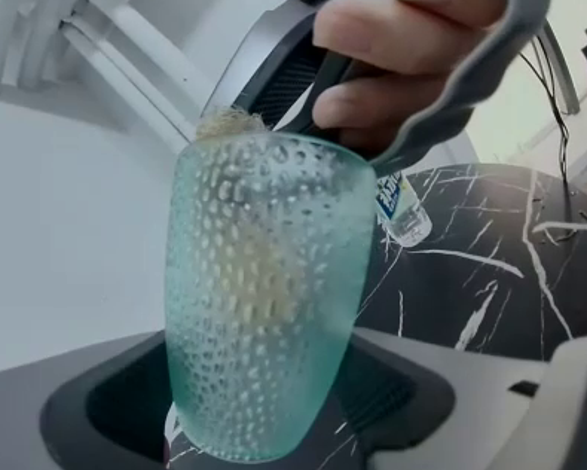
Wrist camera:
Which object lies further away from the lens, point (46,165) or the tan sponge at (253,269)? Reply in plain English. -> I'd go with point (46,165).
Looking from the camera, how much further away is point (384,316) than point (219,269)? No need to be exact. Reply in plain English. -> Point (384,316) is farther by 26 centimeters.
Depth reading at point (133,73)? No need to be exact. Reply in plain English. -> 53 centimeters, roughly.
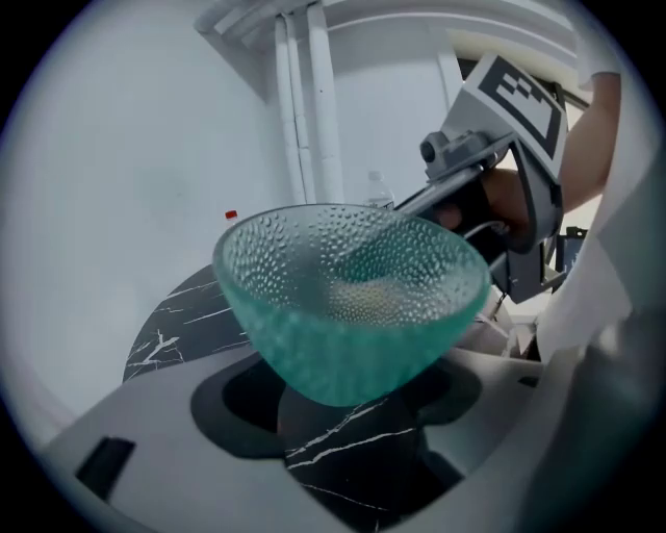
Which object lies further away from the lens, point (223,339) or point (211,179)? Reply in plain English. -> I'd go with point (211,179).
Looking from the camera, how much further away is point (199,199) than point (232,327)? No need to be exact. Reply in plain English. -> Point (199,199) is farther by 31 centimeters.
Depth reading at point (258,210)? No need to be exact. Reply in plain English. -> 84 centimeters, roughly.
